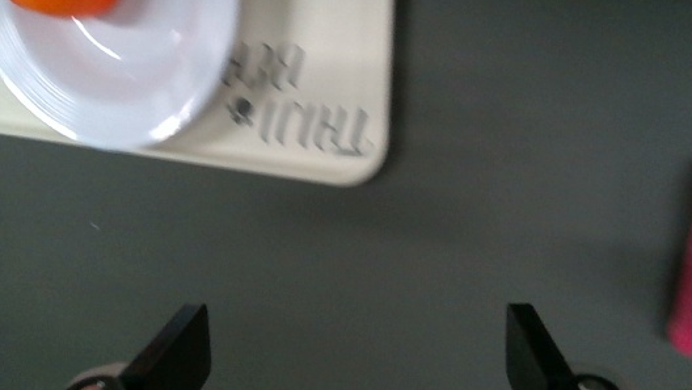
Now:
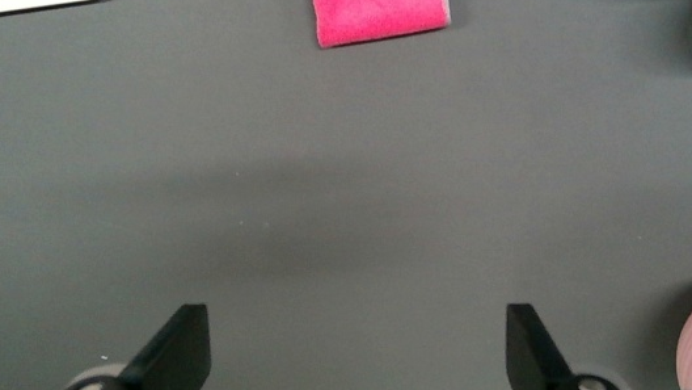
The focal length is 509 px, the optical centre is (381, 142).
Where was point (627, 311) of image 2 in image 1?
out of view
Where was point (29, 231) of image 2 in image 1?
out of view
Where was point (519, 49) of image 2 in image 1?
out of view
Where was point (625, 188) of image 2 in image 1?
out of view
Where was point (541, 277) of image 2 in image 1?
out of view
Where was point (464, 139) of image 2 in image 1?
out of view
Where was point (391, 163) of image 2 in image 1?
out of view
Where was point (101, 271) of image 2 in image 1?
out of view
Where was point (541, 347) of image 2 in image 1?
on the gripper
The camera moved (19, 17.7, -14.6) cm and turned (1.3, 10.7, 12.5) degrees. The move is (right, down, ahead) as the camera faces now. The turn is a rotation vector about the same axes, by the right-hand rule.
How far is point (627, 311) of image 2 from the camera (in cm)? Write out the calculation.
In image 1: out of view, so can't triangulate
Estimated depth ≈ 52.4 cm
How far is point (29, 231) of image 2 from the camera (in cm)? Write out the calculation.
In image 1: out of view, so can't triangulate
Estimated depth ≈ 54.0 cm
